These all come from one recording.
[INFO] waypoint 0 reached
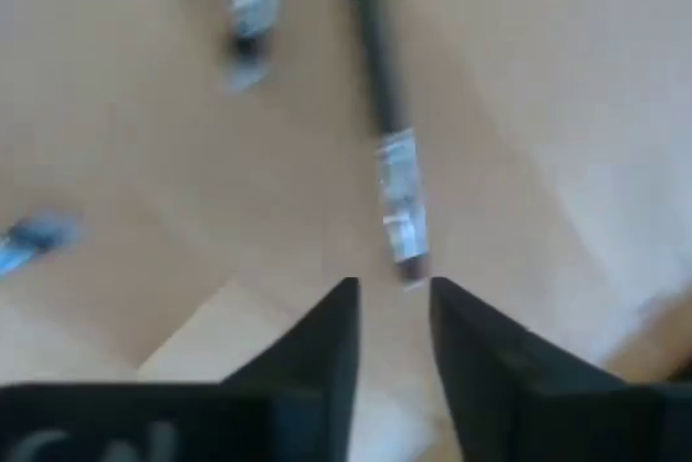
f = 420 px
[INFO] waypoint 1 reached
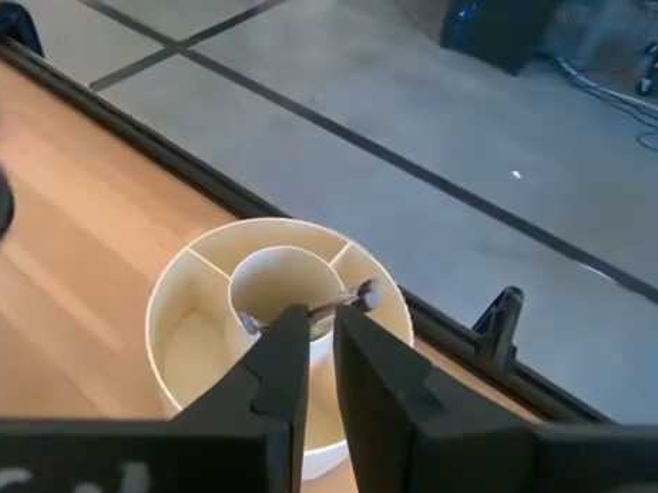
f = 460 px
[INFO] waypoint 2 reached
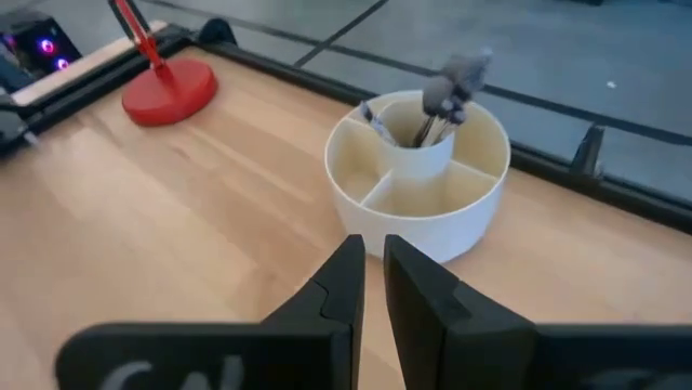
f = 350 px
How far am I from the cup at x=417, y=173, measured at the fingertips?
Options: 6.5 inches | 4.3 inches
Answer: 6.5 inches
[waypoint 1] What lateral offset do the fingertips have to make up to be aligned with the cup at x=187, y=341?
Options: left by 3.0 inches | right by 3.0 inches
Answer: left by 3.0 inches
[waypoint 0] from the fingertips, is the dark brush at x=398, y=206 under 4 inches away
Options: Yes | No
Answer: Yes
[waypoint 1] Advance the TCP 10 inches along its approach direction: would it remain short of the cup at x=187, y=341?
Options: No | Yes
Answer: No
